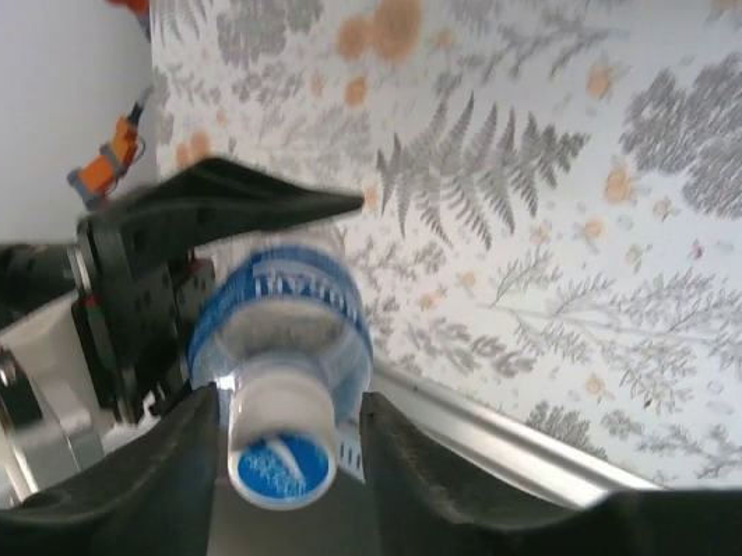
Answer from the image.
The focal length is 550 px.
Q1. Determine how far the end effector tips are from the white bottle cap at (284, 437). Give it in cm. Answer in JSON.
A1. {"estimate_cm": 1.2}

